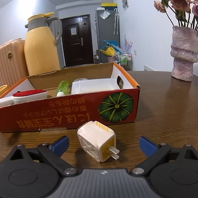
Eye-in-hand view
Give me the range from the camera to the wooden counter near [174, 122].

7.6 inches

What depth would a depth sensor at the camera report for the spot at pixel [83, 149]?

6.3 inches

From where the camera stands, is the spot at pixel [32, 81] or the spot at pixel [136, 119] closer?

the spot at pixel [136, 119]

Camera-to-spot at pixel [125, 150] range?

6.1 inches

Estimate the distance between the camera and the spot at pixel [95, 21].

96.7 inches

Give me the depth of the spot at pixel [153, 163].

2.2 inches

